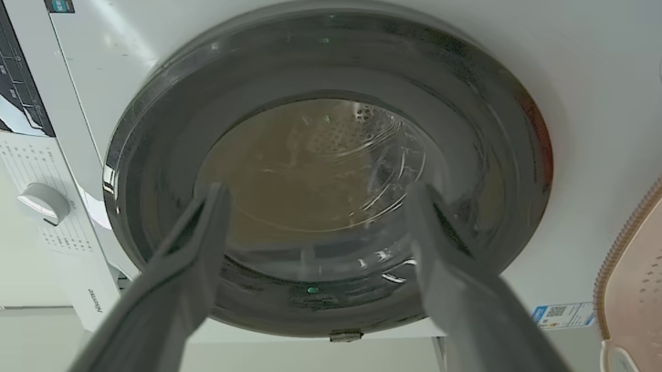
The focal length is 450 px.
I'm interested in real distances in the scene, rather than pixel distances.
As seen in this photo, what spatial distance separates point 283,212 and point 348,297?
0.16m

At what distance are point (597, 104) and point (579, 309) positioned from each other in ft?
1.29

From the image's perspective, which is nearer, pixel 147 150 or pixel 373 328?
pixel 147 150

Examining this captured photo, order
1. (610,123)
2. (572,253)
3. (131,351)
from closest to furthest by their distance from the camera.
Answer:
(131,351), (610,123), (572,253)

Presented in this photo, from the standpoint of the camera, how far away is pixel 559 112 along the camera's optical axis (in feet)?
1.59

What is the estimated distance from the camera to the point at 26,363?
4.159 feet

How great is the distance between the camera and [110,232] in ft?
1.83

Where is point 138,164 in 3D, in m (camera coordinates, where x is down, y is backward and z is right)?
(-0.022, -0.439, -0.192)

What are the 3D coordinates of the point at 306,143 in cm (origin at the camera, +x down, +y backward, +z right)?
(-5.1, -52.3, -3.0)

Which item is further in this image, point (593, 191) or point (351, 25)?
point (593, 191)

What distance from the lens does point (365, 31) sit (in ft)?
1.18

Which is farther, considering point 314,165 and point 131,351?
point 314,165

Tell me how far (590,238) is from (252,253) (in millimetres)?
458

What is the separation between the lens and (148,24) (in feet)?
1.28

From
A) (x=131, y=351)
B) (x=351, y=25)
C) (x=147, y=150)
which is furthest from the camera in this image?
(x=147, y=150)

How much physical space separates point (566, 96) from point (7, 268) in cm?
150.3

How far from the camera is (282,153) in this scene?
0.53 meters

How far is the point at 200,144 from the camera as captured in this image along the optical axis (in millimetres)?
454

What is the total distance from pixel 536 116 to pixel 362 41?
19.0 centimetres

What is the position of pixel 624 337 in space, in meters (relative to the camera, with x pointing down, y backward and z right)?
(0.180, -0.548, 0.346)

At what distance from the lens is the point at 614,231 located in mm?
617

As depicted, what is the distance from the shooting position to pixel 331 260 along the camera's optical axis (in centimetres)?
65.8

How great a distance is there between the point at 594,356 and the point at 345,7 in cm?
77.7
